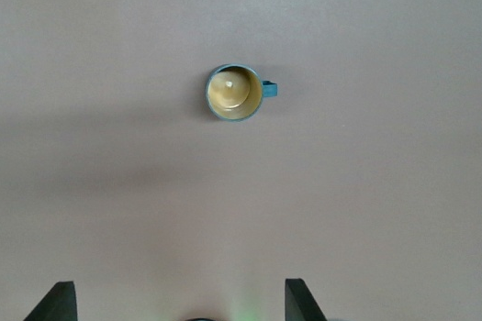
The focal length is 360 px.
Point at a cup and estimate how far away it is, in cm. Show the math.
Position in the image: (235, 89)
Opposite edges: (211, 110), (256, 73)
Size in pixels = √((256 − 211)² + (110 − 73)²) = 58 px
Real size ≈ 9.3 cm
Distance = focal length × real size / size in pixels = 360 × 9.3 / 58 = 57.7 cm
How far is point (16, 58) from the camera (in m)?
0.571
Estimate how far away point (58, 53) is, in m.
0.570
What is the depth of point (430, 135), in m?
0.618
